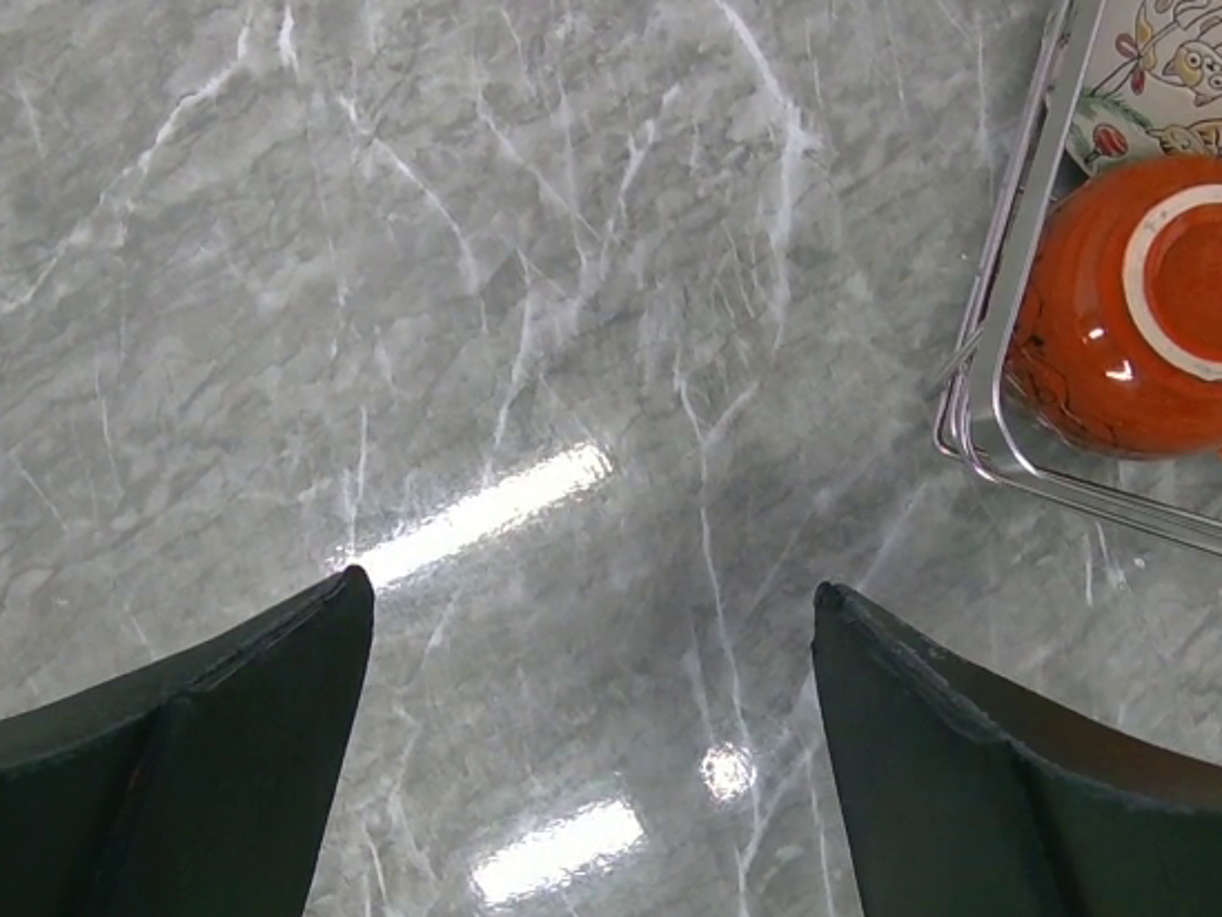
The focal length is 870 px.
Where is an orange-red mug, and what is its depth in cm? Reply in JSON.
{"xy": [1178, 301], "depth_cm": 21.5}
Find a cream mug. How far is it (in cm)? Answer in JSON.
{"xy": [1214, 61], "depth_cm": 21.0}
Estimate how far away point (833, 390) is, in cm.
30.2
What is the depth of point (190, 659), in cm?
10.3
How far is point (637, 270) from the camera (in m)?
0.303
